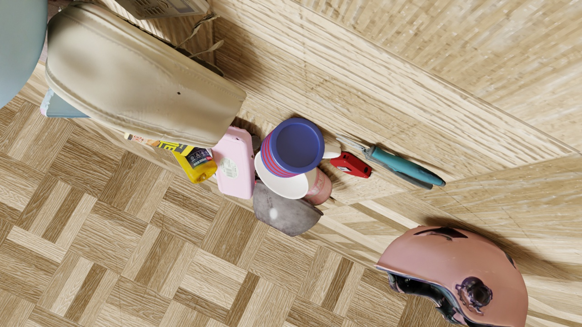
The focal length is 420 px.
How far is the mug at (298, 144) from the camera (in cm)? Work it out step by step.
Opposite edges: (263, 163), (321, 133)
True size ≈ 9.3 cm
Size in pixels = √((321 − 263)² + (163 − 133)²) = 65 px
Distance from the camera = focal length × true size ÷ size in pixels = 420 × 9.3 ÷ 65 = 60.1 cm
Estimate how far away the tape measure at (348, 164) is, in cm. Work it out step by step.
Opposite edges: (333, 158), (367, 178)
True size ≈ 6.1 cm
Size in pixels = √((367 − 333)² + (178 − 158)²) = 39 px
Distance from the camera = focal length × true size ÷ size in pixels = 420 × 6.1 ÷ 39 = 65.7 cm
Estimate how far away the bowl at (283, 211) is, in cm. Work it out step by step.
Opposite edges: (253, 191), (317, 222)
True size ≈ 13.6 cm
Size in pixels = √((317 − 253)² + (222 − 191)²) = 71 px
Distance from the camera = focal length × true size ÷ size in pixels = 420 × 13.6 ÷ 71 = 80.5 cm
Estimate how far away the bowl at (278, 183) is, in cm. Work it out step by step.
Opposite edges: (254, 163), (312, 184)
True size ≈ 10.4 cm
Size in pixels = √((312 − 254)² + (184 − 163)²) = 62 px
Distance from the camera = focal length × true size ÷ size in pixels = 420 × 10.4 ÷ 62 = 70.5 cm
